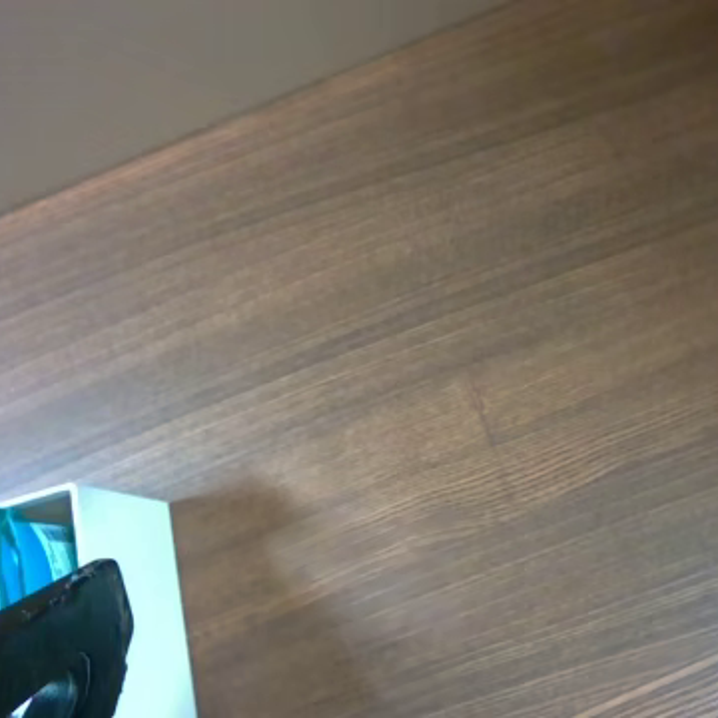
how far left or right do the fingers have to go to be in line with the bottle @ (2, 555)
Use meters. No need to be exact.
Probably 0.22 m to the left.
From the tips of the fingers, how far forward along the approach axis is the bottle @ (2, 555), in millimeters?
Looks like 169 mm.
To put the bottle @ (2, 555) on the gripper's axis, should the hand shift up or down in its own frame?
The gripper should go down.
